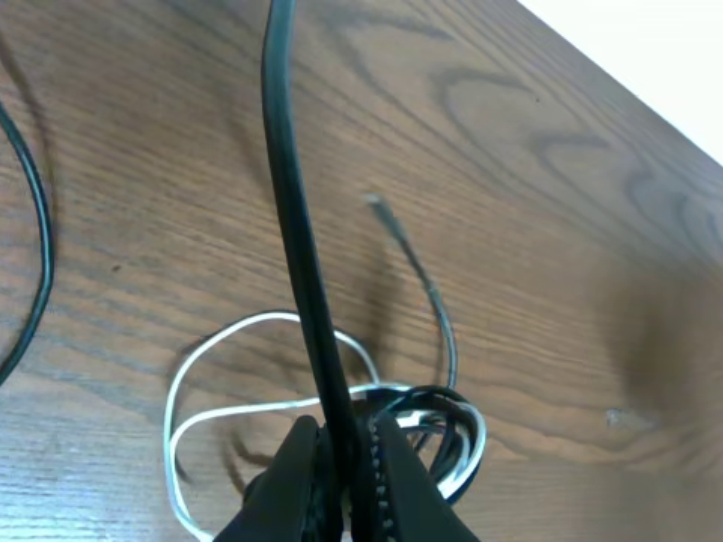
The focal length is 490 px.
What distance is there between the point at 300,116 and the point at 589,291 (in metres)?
0.30

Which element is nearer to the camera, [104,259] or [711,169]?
[104,259]

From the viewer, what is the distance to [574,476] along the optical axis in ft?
1.38

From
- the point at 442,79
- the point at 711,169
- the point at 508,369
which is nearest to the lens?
the point at 442,79

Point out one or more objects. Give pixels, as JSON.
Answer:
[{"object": "white cable", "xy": [181, 372]}, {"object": "thick black cord", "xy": [292, 196]}, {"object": "black cable", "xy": [433, 301]}]

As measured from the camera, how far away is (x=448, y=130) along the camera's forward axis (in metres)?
0.35

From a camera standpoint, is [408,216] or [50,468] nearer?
[50,468]

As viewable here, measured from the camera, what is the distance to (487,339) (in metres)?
0.37

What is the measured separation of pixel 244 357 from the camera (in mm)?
265

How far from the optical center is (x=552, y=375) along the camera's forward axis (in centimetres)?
40.5

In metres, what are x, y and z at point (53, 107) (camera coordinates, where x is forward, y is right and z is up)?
(0.218, -0.140, 0.074)

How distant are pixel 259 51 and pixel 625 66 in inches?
13.61

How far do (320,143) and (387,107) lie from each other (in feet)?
0.19

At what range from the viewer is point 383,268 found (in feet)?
1.03

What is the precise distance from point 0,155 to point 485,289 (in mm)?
302

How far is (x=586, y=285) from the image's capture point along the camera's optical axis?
1.421ft

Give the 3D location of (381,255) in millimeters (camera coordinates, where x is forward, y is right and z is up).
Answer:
(315, 13, 10)

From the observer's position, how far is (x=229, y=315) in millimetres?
260
